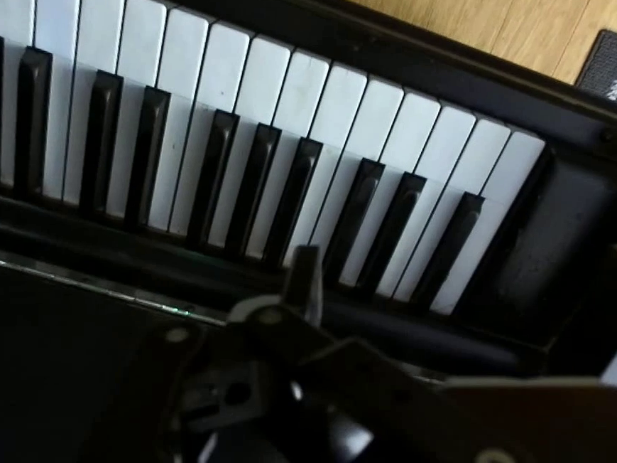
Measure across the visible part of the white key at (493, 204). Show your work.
True size ≈ 14.1 cm
Endpoints: (436, 312), (530, 136)
Size in pixels = sqrt((530 - 436)^2 + (312 - 136)^2) = 200 px
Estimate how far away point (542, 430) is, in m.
0.085
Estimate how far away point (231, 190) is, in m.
0.343
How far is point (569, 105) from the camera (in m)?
0.332
